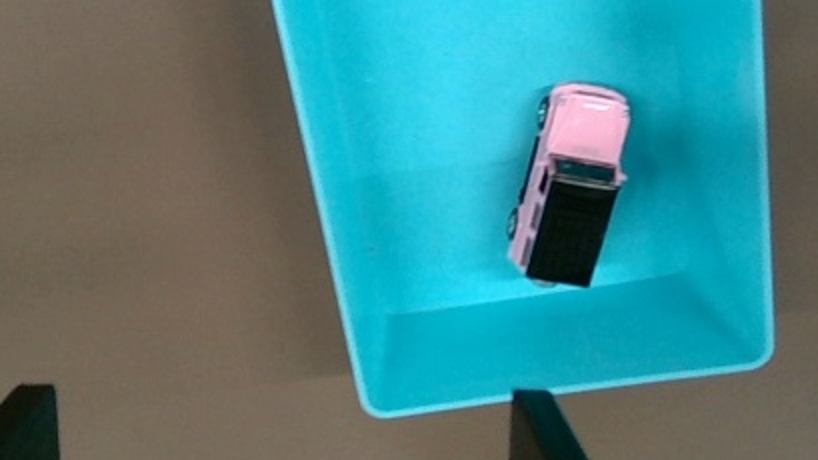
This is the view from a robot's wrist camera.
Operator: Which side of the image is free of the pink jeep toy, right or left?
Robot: left
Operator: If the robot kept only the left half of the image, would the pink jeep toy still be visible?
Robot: no
